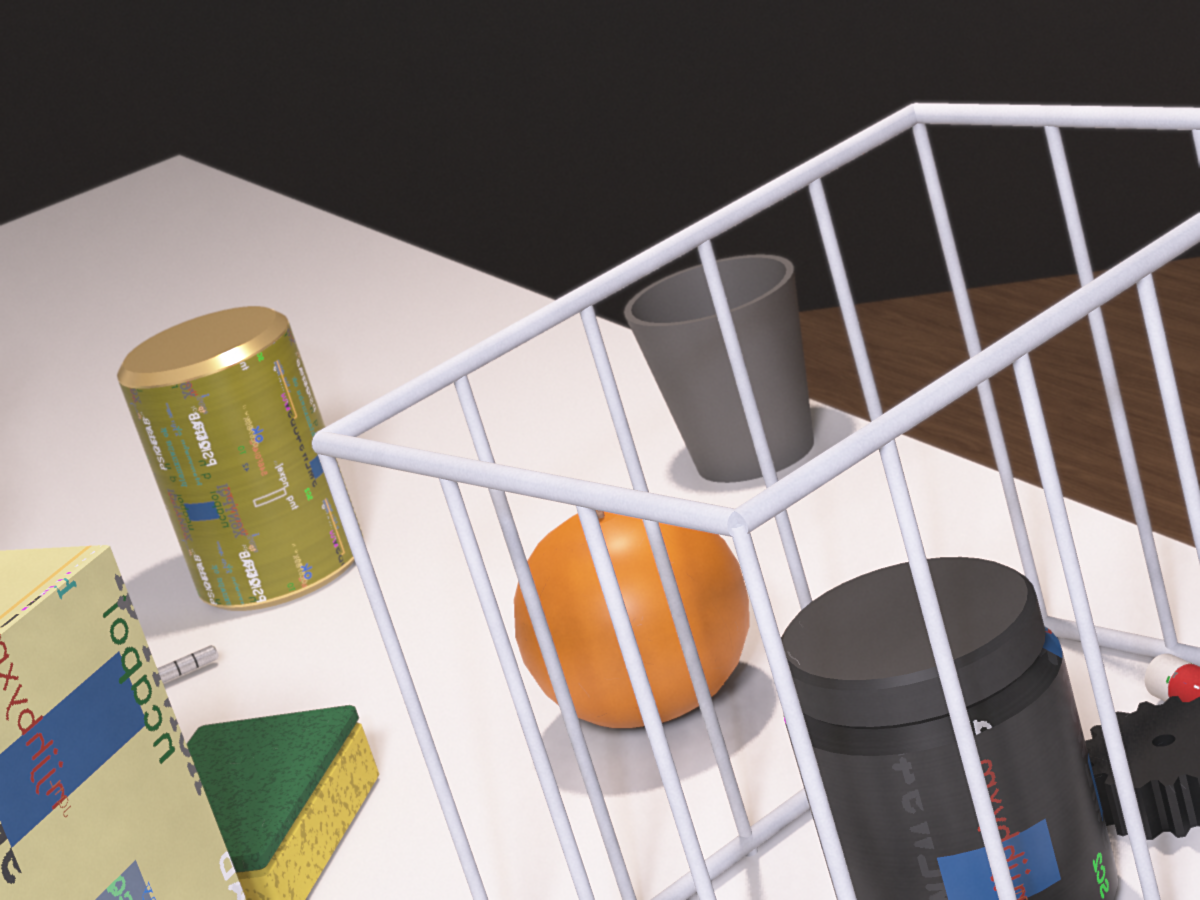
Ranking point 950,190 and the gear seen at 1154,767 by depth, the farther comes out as point 950,190.
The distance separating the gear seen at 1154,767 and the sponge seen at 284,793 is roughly 28.9 centimetres.
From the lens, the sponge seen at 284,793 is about 90.2 centimetres away.
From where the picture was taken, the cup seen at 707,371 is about 108.9 centimetres away.
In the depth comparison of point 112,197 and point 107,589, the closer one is point 107,589.
